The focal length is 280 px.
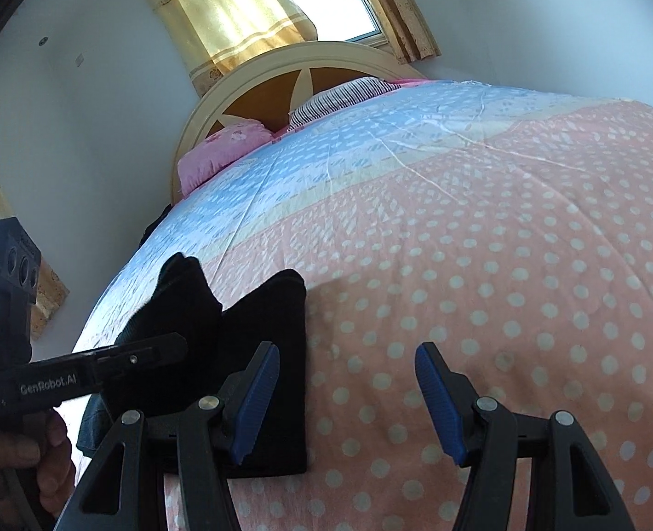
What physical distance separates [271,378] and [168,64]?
7.218 feet

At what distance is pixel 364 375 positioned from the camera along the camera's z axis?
14.7 centimetres

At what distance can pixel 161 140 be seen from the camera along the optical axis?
166.4cm

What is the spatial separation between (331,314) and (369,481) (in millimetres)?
115

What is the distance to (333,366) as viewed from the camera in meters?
0.161

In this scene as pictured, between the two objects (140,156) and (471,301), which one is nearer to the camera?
(471,301)

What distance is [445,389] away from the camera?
0.253 ft

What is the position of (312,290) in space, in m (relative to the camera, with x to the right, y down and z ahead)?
(-0.012, 0.020, 0.231)

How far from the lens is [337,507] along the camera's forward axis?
10.0 cm

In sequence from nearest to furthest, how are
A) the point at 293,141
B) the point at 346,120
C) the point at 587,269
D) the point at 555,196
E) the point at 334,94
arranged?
1. the point at 587,269
2. the point at 555,196
3. the point at 346,120
4. the point at 293,141
5. the point at 334,94

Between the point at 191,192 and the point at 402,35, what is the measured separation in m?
1.594

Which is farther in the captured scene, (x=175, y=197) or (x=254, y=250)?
(x=175, y=197)

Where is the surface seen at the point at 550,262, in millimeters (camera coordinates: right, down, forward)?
(135, -3, 133)

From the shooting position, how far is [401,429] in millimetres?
116

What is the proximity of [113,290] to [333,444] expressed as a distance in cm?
95.8

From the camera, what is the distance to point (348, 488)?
0.347 feet

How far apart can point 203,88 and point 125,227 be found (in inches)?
48.94

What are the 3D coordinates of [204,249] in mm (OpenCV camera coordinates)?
(-231, -32, 502)

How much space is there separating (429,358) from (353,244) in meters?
0.173

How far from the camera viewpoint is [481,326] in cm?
13.2

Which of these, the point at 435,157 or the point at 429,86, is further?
the point at 429,86

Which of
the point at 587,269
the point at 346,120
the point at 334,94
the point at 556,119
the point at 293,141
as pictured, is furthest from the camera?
the point at 334,94

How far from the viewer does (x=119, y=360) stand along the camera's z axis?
5.25 inches
